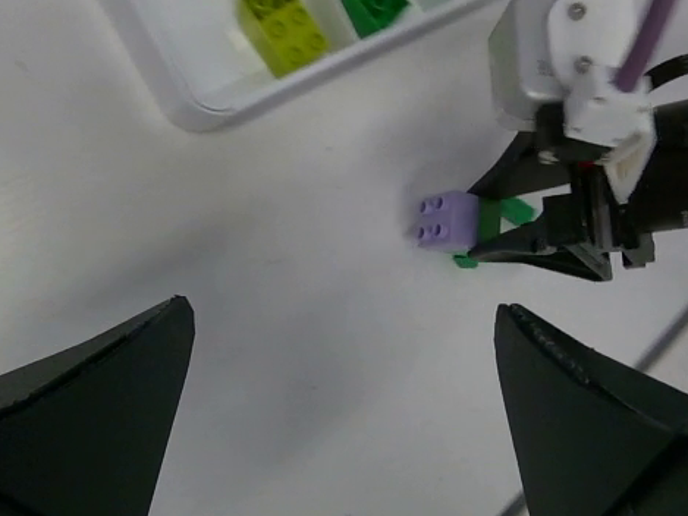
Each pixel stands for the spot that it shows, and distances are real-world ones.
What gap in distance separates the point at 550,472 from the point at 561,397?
16 millimetres

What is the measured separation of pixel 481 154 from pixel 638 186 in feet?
0.58

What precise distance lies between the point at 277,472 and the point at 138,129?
0.667 feet

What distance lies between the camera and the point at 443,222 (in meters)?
0.33

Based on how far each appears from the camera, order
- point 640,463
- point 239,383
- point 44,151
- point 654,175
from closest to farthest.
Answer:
point 640,463
point 654,175
point 44,151
point 239,383

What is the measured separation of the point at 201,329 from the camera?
31.2 centimetres

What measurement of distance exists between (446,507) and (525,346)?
30.3 centimetres

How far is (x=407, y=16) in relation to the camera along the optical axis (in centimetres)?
37.0

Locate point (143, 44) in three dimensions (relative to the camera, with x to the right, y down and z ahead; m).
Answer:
(-0.098, -0.104, 0.280)

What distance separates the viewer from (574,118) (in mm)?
179

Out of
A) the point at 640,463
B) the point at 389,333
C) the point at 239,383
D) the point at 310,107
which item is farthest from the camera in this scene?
the point at 389,333

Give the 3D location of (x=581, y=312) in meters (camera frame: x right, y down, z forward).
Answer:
(0.189, 0.044, 0.449)

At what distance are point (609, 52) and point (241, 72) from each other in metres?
0.20

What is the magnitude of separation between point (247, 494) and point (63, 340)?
0.423 ft

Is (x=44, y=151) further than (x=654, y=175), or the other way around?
(x=44, y=151)

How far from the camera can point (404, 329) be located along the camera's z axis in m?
0.37

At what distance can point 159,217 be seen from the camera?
302 mm

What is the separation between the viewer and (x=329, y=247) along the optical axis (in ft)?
1.14

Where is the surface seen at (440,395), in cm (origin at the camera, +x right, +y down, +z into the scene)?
(6.5, 9.2, 38.4)

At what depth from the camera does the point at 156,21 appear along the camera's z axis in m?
0.30

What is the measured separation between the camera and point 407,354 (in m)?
0.37

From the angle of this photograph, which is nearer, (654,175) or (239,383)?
(654,175)

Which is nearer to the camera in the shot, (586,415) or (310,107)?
(586,415)
